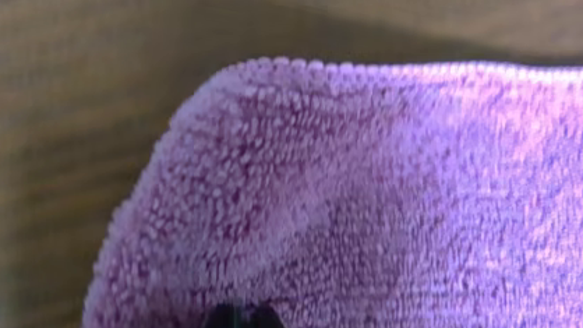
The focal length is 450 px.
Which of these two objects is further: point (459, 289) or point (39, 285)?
point (459, 289)

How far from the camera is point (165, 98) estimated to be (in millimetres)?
97

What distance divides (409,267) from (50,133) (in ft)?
0.28

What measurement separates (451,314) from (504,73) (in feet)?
0.19

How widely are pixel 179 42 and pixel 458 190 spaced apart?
73 millimetres

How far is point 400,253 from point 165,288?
5.3cm

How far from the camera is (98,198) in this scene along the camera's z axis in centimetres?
9.2

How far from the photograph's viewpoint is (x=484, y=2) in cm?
12.0

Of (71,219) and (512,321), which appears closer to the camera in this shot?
(71,219)

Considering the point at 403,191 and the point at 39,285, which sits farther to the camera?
the point at 403,191

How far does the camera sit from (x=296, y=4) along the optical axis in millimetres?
107

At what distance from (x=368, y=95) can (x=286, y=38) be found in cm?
2.3

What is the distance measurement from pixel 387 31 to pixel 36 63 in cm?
8.1

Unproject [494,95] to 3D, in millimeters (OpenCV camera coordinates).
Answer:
(48, -16, 113)

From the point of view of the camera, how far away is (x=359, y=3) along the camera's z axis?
0.11m

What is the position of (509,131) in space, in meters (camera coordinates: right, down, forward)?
(0.052, -0.008, 0.114)

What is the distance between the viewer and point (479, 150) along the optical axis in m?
0.11

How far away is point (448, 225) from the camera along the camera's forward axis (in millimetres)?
109

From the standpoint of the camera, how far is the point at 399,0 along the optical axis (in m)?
0.11

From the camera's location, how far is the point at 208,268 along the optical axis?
95mm

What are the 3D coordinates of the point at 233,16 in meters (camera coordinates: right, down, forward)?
(-0.013, -0.034, 0.103)
